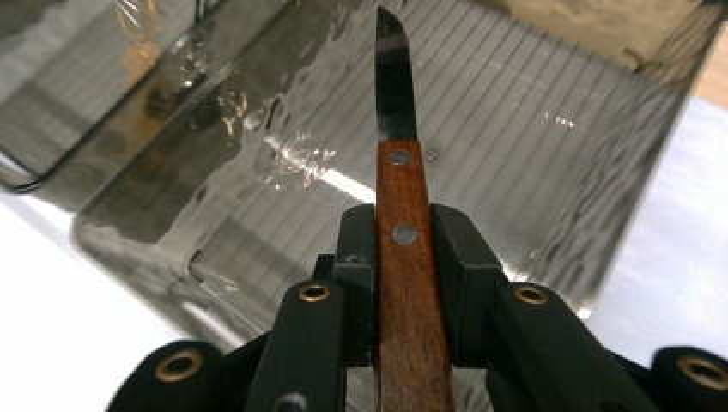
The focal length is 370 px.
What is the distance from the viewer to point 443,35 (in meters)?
0.239

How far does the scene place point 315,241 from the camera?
0.197m

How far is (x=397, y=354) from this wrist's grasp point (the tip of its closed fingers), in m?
0.046

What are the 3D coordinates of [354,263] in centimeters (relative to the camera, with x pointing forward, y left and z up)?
(7.6, 0.2, -1.2)

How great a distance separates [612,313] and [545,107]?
4.59 inches

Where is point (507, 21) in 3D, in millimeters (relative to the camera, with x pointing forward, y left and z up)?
(240, -93, 120)

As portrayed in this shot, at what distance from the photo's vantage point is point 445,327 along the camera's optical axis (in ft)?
0.253

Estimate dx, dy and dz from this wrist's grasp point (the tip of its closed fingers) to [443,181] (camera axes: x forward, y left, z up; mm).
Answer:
(92, -35, 20)

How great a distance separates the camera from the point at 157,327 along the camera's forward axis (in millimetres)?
186

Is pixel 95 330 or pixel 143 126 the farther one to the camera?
pixel 95 330

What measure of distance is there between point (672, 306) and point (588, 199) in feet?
0.225

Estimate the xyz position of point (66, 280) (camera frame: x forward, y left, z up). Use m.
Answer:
(0.195, 0.157, -0.039)

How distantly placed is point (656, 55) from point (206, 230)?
26.2 centimetres

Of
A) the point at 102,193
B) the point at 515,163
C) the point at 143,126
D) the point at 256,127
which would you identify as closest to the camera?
the point at 102,193

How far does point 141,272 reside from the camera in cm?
14.1

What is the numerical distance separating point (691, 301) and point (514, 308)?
0.568ft

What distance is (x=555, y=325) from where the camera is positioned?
6.1 cm

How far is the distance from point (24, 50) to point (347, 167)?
0.236 meters

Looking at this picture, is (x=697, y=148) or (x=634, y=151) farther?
(x=697, y=148)

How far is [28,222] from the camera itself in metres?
0.207

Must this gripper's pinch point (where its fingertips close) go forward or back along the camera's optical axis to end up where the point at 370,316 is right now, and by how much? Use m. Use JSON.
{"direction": "back", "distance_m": 0.038}

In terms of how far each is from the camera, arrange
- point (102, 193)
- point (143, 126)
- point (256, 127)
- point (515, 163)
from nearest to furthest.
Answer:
point (102, 193)
point (143, 126)
point (256, 127)
point (515, 163)

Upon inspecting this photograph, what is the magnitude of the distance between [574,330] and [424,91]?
0.187 meters

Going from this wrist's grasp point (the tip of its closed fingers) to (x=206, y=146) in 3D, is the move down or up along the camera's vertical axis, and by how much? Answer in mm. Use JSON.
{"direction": "up", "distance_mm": 32}

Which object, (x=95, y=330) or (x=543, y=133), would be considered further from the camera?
(x=543, y=133)

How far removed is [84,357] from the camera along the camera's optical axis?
18.1cm

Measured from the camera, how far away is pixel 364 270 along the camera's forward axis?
0.075 meters
